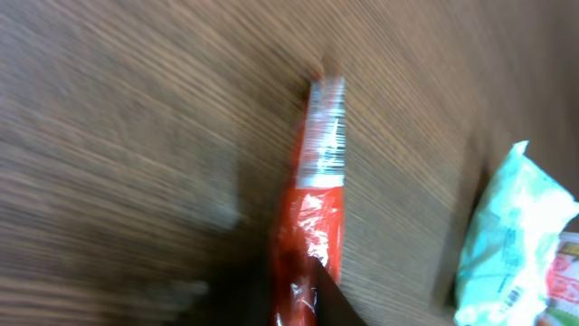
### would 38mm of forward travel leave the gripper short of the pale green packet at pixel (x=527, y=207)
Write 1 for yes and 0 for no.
1

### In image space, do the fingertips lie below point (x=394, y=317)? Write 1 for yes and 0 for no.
0.

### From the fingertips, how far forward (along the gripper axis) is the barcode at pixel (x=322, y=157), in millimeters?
Still 9mm.

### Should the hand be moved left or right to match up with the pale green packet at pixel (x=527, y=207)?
Going by the photo, right.

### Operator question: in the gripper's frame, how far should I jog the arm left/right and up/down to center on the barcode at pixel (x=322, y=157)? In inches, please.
Move 0.4in to the right and 1.4in up.

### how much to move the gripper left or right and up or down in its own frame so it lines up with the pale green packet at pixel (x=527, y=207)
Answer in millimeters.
Shift 155mm to the right and 34mm down.

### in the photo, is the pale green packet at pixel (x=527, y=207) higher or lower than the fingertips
In the photo, the pale green packet at pixel (x=527, y=207) appears higher than the fingertips.

